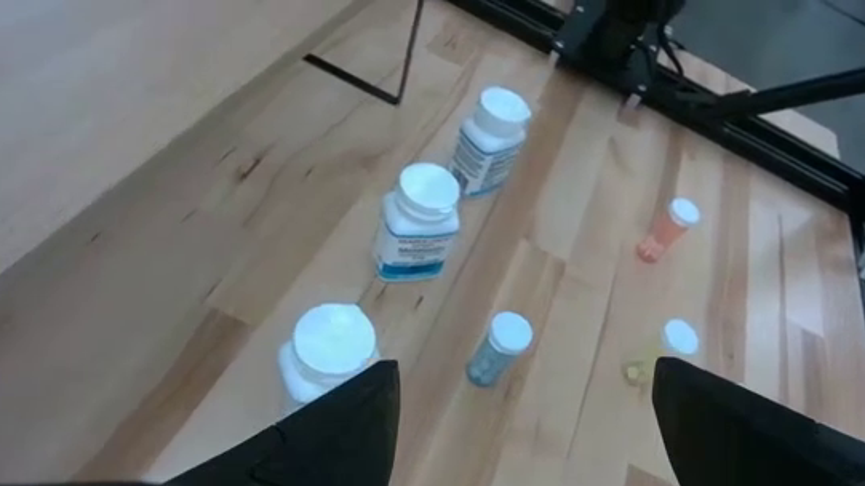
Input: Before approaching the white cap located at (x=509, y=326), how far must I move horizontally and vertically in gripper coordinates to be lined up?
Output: It's 7 millimeters to the right and 72 millimeters down.
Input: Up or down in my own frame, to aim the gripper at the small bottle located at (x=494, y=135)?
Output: Move up.
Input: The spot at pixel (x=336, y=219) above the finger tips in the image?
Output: Yes.
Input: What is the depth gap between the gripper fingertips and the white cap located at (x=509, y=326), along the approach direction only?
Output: 194 millimeters along the approach axis.
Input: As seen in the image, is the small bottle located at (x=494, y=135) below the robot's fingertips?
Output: No.
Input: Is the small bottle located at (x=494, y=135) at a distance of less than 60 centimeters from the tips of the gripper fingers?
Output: Yes
